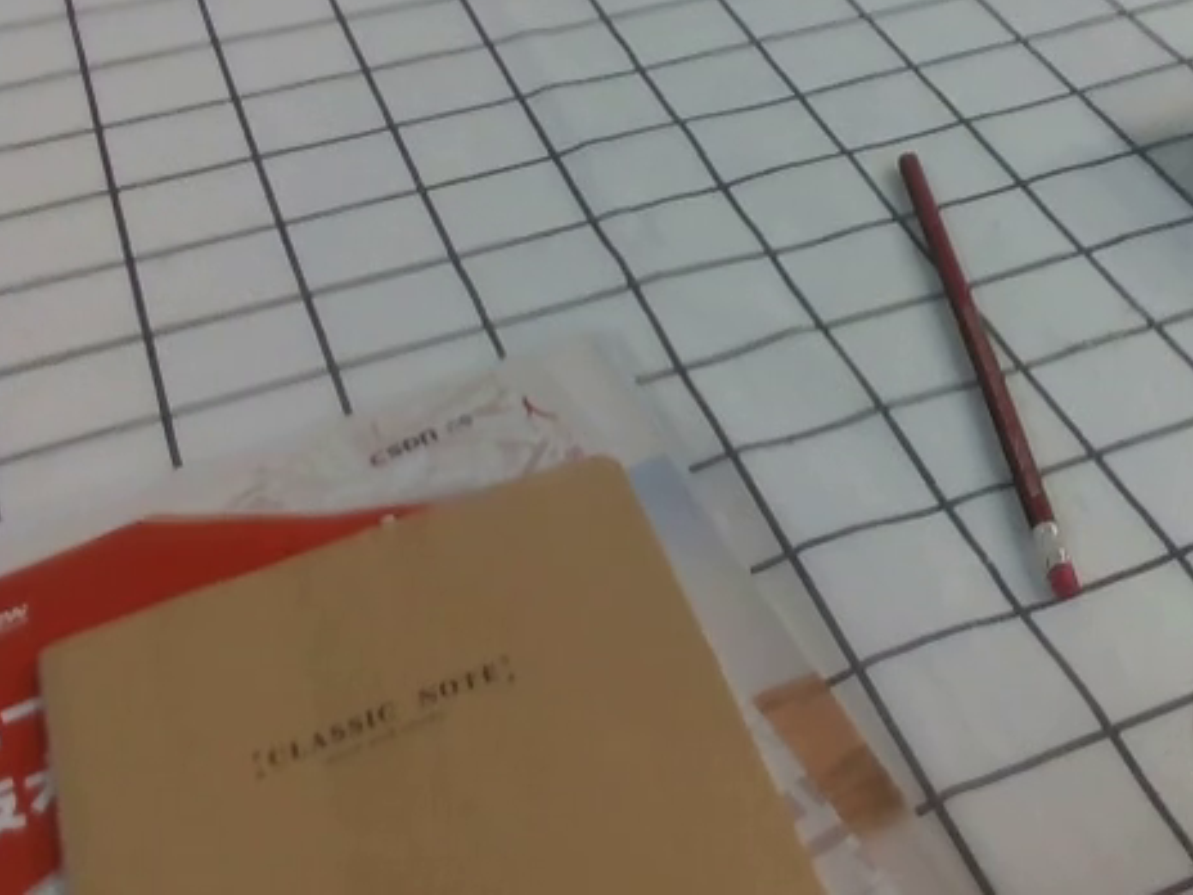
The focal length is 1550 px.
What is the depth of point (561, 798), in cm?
32.5
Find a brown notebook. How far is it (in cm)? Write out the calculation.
Pixel: (471, 695)
Edges: (42, 677), (721, 677)
Span in pixels = 721 − 42 = 679 px
Actual span ≈ 15.4 cm
Depth = focal length × actual span / span in pixels = 1550 × 15.4 / 679 = 35.2 cm
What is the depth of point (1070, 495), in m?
0.43
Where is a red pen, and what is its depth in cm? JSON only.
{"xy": [1006, 425], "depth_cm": 44.5}
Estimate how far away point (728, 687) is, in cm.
34.3
